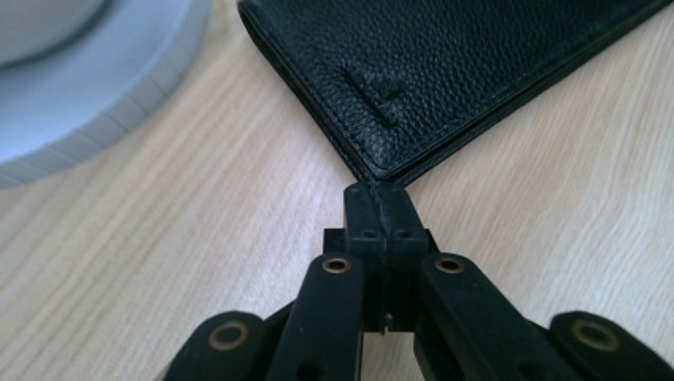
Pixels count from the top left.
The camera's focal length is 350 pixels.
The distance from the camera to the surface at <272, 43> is 0.125 meters.
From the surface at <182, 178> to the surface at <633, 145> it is 0.168 meters.
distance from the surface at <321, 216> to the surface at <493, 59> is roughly 0.083 meters
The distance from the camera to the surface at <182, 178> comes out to 0.126 meters.
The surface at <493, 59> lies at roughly 0.123 meters from the camera.
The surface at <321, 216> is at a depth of 0.121 meters.
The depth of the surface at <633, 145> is 0.127 meters.
